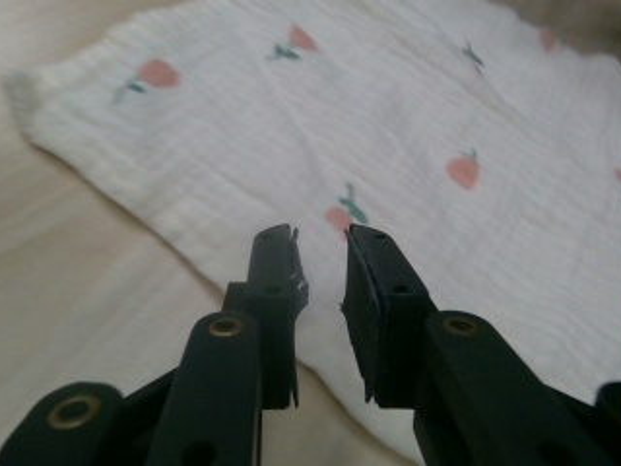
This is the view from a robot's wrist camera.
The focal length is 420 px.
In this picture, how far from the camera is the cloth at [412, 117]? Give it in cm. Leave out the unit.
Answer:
20.4
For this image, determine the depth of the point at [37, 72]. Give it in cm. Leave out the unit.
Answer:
15.8
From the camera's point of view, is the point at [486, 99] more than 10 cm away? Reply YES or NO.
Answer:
YES
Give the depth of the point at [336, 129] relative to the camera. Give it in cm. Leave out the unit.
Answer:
18.7
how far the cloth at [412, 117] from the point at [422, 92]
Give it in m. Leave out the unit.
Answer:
0.020
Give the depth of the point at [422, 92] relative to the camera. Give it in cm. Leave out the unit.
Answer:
21.5
